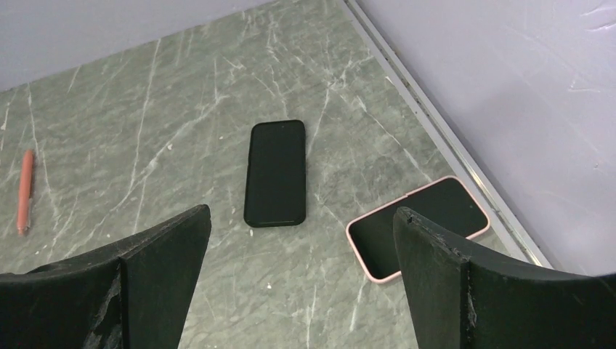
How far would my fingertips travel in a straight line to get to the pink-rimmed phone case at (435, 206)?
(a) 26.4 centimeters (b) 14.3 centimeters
(a)
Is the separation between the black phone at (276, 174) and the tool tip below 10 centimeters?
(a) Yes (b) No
(b)
